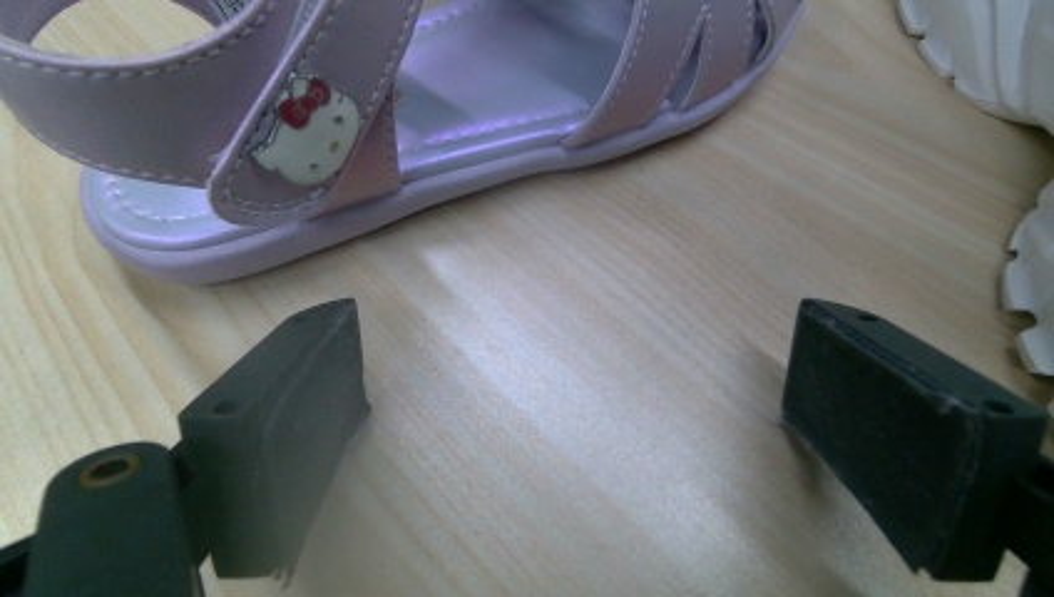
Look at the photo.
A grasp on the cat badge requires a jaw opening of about 1.1 centimetres.
